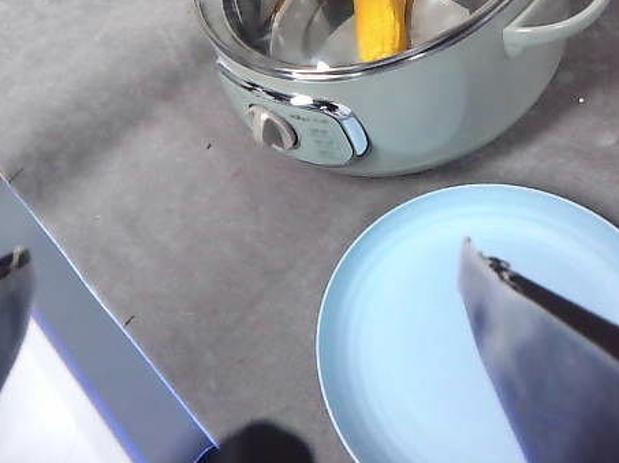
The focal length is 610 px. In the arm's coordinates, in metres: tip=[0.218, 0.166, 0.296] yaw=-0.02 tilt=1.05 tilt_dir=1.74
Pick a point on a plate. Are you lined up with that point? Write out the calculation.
Plate: pixel (406, 320)
Spot straight below the gripper: below the image
Gap right in the image: about 0.012 m
Gap up in the image: about 0.090 m
Image right, in the arm's axes = (cos(yaw), sin(yaw)) = (cos(-0.02), sin(-0.02)) = (1.000, -0.020)
Image up, in the arm's axes = (-sin(yaw), cos(yaw)) = (0.020, 1.000)
Move = gap right * image right + gap up * image up = 0.012 * (1.000, -0.020) + 0.090 * (0.020, 1.000) = (0.014, 0.090) m
Goal = tip + move = (0.218, 0.166) + (0.014, 0.090) = (0.232, 0.256) m
Distance to move = sqrt(0.014^2 + 0.090^2) = 0.091 m
Lined up (within 0.02 m)? 0.091 >= 0.02, so no
